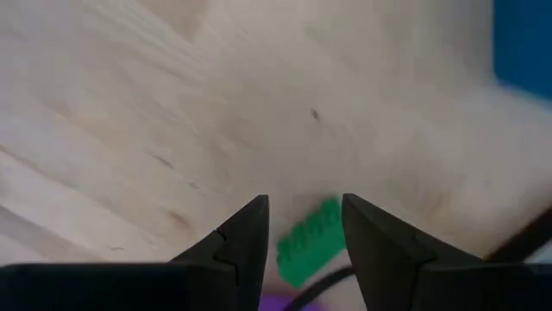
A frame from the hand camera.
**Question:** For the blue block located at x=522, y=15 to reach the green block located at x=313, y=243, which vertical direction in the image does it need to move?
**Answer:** Down.

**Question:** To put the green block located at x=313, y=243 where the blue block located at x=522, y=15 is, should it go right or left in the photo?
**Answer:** Right.

